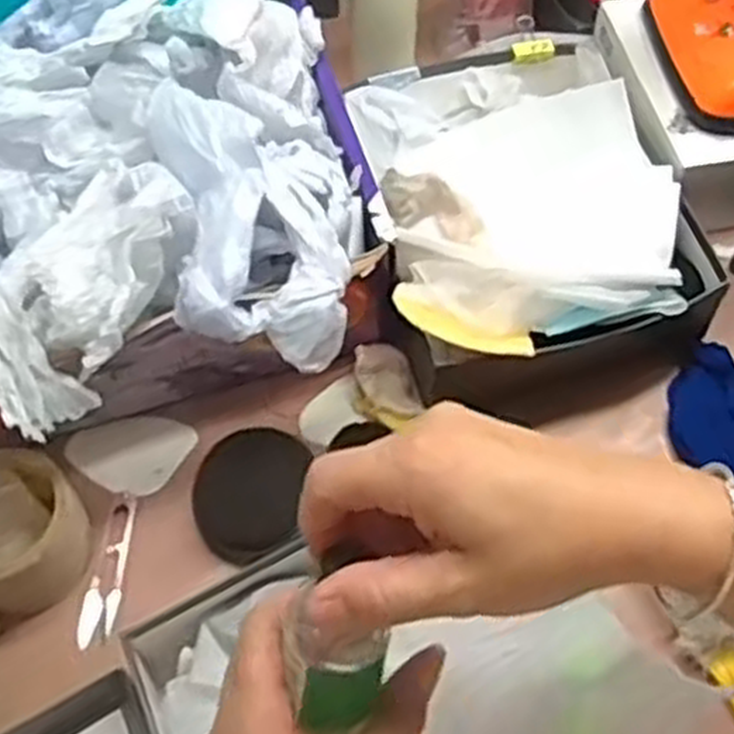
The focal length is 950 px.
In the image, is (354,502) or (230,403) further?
(230,403)

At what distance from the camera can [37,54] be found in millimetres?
730

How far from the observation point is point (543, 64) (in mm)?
898

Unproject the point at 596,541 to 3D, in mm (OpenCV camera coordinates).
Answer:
(81, 58, 344)

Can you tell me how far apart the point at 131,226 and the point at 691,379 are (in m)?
0.460

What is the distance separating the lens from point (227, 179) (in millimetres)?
642

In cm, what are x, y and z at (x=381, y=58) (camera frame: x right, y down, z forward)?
(1.3, -31.0, 92.3)

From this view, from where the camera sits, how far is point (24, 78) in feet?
2.337

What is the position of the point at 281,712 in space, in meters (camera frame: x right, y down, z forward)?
(-0.029, 0.122, 0.389)

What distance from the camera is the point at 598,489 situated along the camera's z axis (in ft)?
1.140

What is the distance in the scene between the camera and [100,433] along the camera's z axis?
795 millimetres

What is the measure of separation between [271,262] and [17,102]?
0.727ft

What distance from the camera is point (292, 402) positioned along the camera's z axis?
0.816m

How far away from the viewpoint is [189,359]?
0.750 meters

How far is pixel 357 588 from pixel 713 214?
0.616 m

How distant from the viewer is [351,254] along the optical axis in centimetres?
72.1

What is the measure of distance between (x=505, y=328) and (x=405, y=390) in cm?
11.7

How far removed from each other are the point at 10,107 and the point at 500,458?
522 mm

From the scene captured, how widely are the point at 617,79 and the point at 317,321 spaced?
1.263ft
